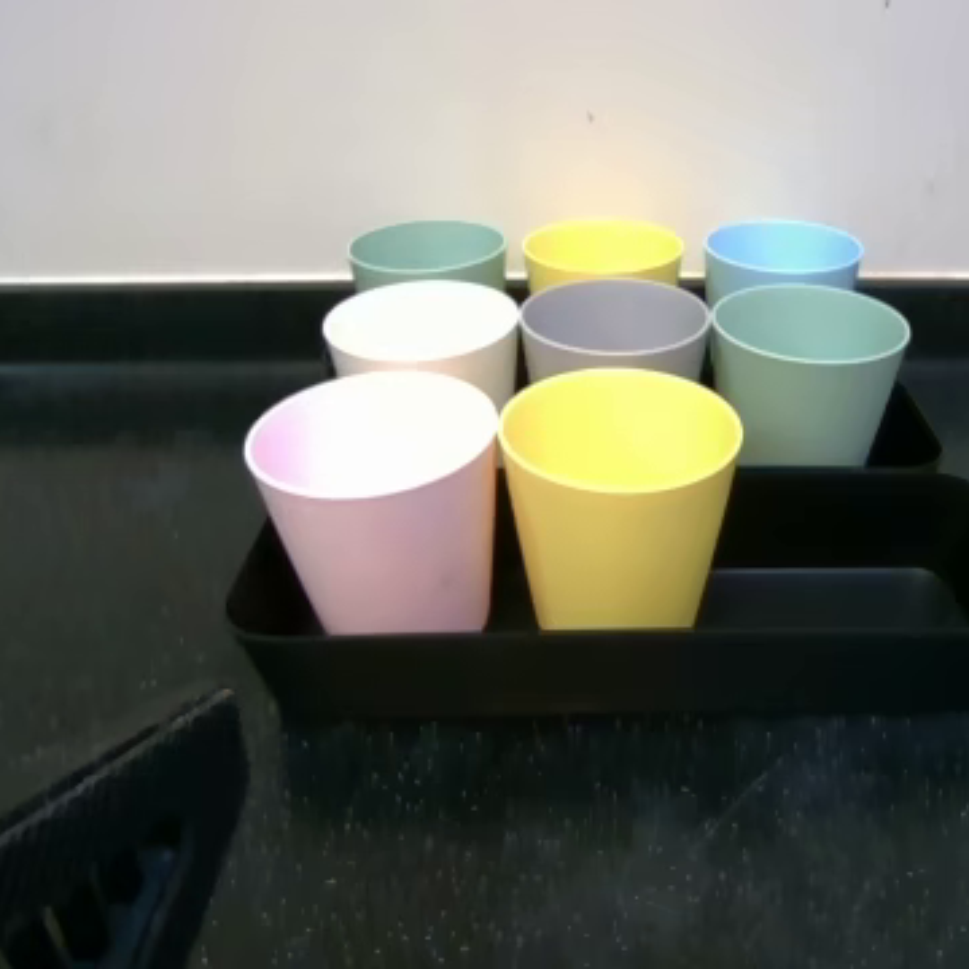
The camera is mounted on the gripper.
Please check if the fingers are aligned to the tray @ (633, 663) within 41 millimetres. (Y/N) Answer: N
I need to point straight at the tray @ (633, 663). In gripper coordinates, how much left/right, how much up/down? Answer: left: 0.1 inches and down: 3.7 inches
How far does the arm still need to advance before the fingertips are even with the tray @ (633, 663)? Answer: 5.7 inches
